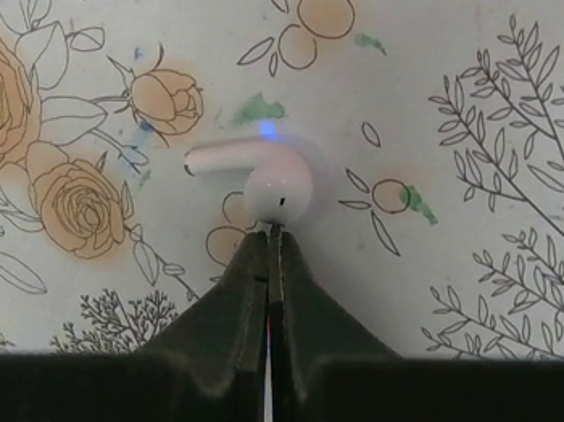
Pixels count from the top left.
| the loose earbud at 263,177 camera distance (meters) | 0.147 |
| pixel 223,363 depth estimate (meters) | 0.077 |
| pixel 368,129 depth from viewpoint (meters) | 0.140 |
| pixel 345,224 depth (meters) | 0.148 |
